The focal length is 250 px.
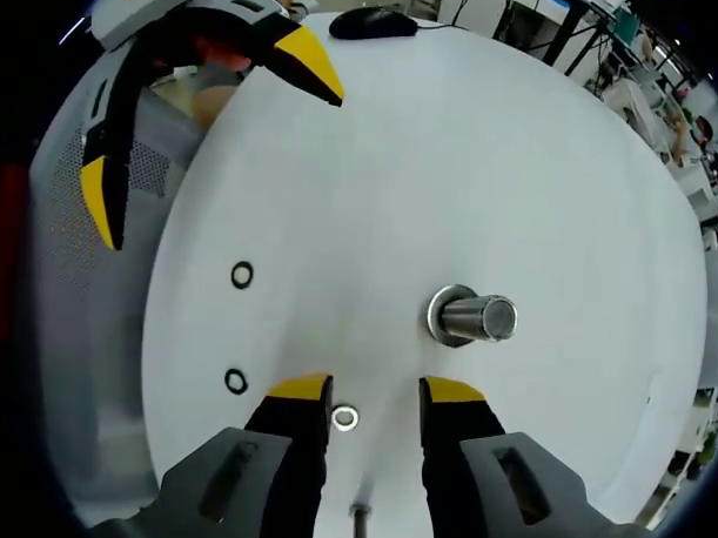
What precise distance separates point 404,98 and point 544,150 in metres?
0.146

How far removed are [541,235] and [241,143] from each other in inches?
10.37

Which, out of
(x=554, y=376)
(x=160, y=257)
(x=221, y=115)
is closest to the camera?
(x=554, y=376)

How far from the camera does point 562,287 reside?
15.1 centimetres

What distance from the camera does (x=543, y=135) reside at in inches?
6.98

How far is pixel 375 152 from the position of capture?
174 mm

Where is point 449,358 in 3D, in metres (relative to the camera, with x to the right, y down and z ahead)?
(0.058, 0.058, 0.147)

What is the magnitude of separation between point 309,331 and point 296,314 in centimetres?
1.4

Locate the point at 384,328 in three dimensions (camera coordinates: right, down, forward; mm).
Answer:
(16, 37, 152)

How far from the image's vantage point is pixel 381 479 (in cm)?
13.2

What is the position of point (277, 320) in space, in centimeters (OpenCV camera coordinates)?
(-5.3, 3.3, 15.5)

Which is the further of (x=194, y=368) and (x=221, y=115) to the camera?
(x=221, y=115)

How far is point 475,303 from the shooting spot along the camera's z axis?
9.8 centimetres

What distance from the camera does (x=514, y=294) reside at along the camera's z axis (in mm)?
152

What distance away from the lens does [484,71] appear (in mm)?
195

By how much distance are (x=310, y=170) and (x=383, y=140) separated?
0.062 meters

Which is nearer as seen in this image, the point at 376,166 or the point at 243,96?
the point at 376,166

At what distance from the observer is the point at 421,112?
18.1 cm

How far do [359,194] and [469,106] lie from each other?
0.147m

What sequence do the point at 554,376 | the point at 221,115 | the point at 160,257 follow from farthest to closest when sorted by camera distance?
the point at 221,115
the point at 160,257
the point at 554,376

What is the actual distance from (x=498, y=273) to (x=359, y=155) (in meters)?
0.133

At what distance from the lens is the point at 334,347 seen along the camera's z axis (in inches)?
5.95

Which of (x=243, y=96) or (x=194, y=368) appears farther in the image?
(x=243, y=96)
